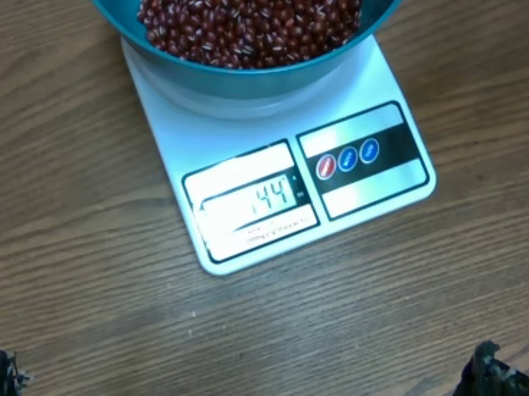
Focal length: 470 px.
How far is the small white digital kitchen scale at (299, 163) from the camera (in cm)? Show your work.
Actual size: about 15.1 cm
Opposite edges: (165, 163), (395, 79)
Size in pixels = sqrt((395 - 165)^2 + (163 - 79)^2) = 245 px
Distance from the camera = focal length * actual size / size in pixels = 470 * 15.1 / 245 = 29.0 cm
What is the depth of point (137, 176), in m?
0.298
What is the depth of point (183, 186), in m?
0.276
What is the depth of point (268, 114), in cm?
27.5
